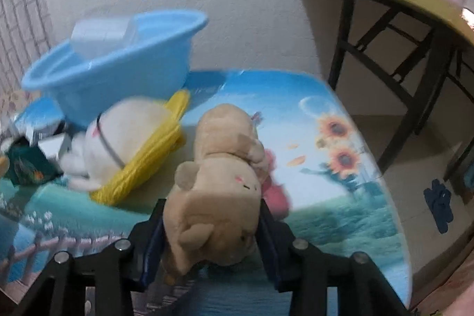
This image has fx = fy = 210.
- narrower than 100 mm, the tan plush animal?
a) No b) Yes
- b) Yes
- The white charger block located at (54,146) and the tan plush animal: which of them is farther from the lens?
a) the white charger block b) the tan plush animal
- a) the white charger block
